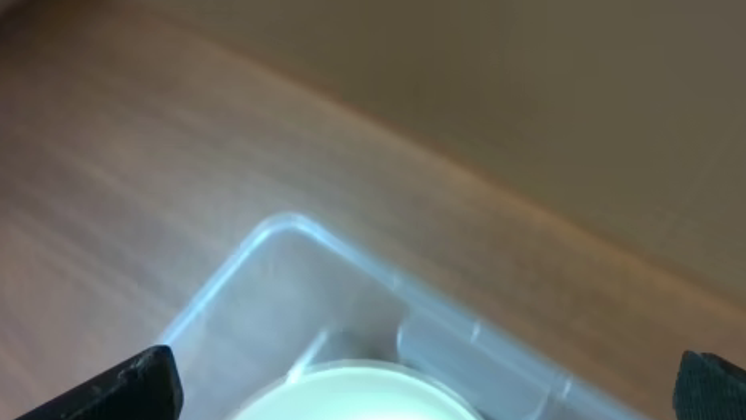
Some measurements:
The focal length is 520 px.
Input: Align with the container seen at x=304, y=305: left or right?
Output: left
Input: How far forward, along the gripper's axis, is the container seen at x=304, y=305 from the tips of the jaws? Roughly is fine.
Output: approx. 26 centimeters
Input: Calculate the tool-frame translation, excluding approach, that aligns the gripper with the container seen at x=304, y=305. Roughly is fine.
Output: left 11 centimeters; down 19 centimeters
